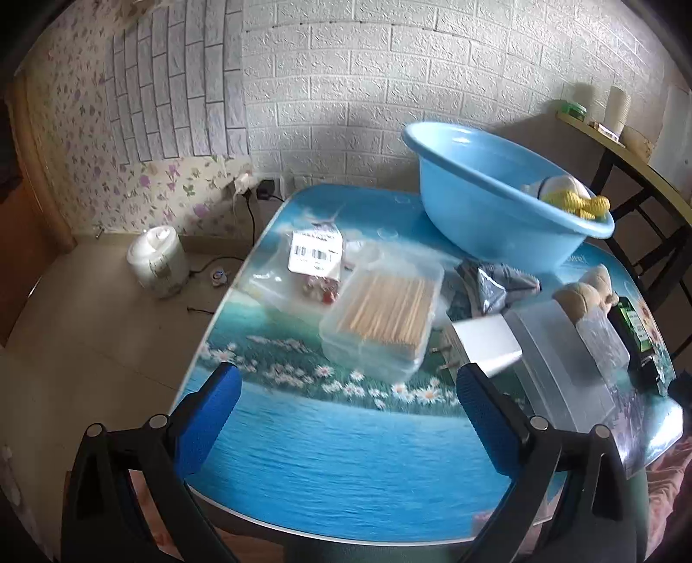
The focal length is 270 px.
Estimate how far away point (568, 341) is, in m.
0.136
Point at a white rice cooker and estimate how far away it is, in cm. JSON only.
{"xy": [158, 260], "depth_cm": 72.4}
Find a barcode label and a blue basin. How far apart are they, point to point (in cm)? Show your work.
Barcode label: at (314, 260), depth ≈ 18.4 cm
Blue basin: at (498, 217), depth ≈ 17.6 cm
Difference in the image plane ≈ 14.4 cm
Depth difference = 18.4 - 17.6 = 0.8 cm
Total distance = sqrt(difference in the image plane^2 + depth difference^2) = sqrt(14.4^2 + 0.8^2) = 14.4 cm
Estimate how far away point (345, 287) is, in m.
0.181
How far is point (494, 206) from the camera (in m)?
0.171
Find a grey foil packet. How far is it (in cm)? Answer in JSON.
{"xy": [493, 282], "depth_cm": 18.7}
